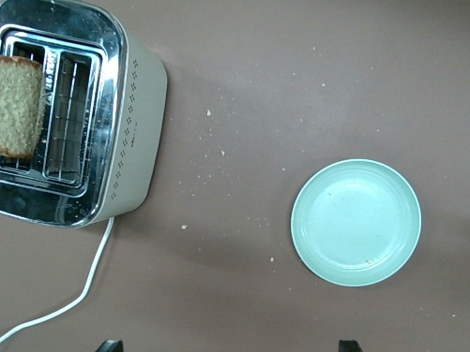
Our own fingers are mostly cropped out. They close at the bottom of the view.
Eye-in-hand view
<question>In the image, to point at the slice, up or down for the end effector?</question>
<answer>Up.</answer>
<question>In the wrist view, how should the gripper be shifted to sit in line with the toaster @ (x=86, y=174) (mm)?</question>
<answer>177 mm to the left; 81 mm up.</answer>
<question>What horizontal-and-vertical displacement aligns the gripper with the pale mint-green plate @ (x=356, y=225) (mm)?</question>
<answer>168 mm to the right; 4 mm up.</answer>
<question>If you want to line up with the slice, is it a left or a right move?</question>
<answer>Left.</answer>
<question>How much more must the gripper move forward for its fingers to be level with the toaster (mm)?</question>
<answer>245 mm.</answer>
<question>Distance from the jaw tips to the slice along the approach axis (mm)?</question>
<answer>217 mm.</answer>
<question>How far forward must the end effector still travel before its fingertips draw even with the pale mint-green plate (mm)?</question>
<answer>409 mm.</answer>
